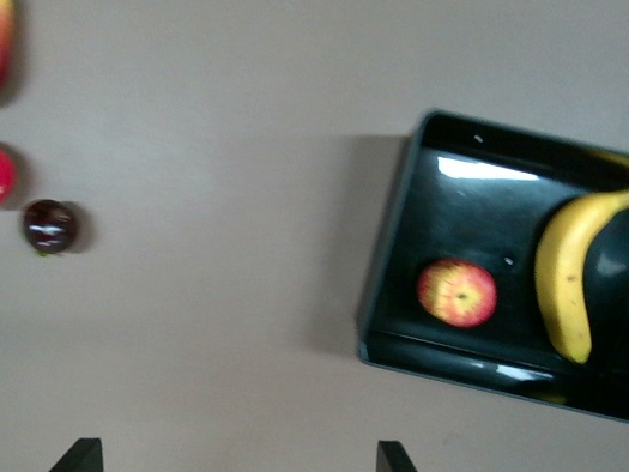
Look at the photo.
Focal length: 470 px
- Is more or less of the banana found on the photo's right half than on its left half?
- More
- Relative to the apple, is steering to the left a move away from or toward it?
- Away from
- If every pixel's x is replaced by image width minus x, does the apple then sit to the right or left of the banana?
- Right
